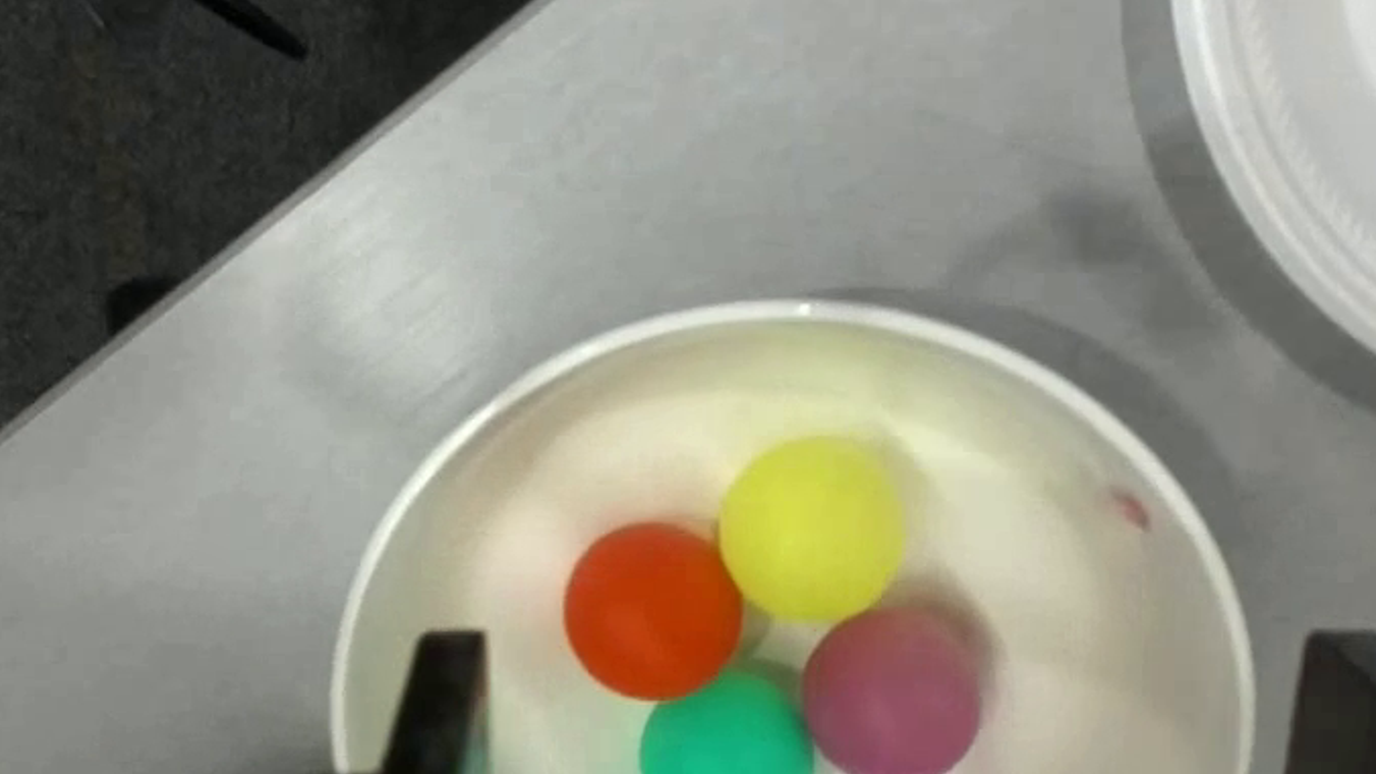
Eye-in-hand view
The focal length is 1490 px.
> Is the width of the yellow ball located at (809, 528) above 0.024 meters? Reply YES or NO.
YES.
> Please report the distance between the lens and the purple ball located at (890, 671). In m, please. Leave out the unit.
0.321
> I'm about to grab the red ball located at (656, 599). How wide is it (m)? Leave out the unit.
0.038
